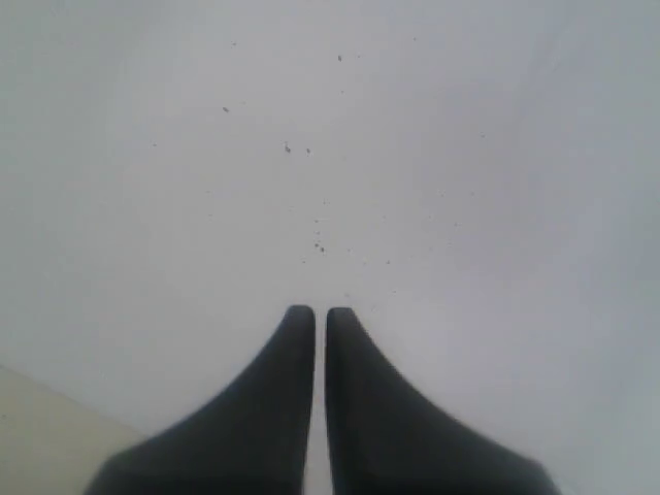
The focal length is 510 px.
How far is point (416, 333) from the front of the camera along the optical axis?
0.46m

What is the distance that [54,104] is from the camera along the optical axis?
0.41 meters

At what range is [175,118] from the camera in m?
0.41

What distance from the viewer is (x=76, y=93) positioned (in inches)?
16.14

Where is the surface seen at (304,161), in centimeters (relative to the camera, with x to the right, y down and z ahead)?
(-1.9, -5.2, 41.4)

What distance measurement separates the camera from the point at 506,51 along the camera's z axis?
384 millimetres

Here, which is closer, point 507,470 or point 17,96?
point 507,470

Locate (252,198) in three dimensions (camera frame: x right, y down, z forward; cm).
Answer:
(-6.4, -2.2, 42.8)

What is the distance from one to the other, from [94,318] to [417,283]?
309 mm

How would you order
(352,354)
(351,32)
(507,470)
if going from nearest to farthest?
(507,470) < (352,354) < (351,32)

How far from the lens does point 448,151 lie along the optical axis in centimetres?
40.7

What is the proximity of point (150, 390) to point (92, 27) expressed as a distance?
33.7 cm

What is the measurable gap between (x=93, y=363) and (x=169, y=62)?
302 mm

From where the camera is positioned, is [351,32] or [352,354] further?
[351,32]

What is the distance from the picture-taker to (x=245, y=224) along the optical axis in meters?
0.43

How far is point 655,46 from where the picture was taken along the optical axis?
379 mm

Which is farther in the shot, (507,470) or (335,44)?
(335,44)

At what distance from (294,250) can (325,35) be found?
0.576ft

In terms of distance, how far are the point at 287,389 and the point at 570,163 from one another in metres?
0.39

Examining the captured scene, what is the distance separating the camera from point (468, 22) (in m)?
0.38

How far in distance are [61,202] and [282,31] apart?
24.5 centimetres

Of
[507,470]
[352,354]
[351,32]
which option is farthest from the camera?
[351,32]

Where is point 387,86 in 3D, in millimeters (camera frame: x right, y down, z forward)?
(46, -108, 396)
